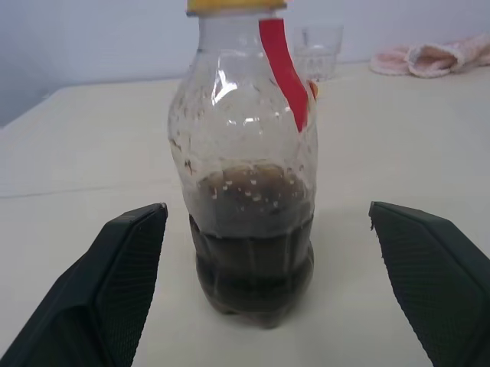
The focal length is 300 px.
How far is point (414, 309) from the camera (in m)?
0.076
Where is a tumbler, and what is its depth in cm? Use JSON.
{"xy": [318, 50], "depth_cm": 47.8}
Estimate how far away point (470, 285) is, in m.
0.059
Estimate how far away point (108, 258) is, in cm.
6.5
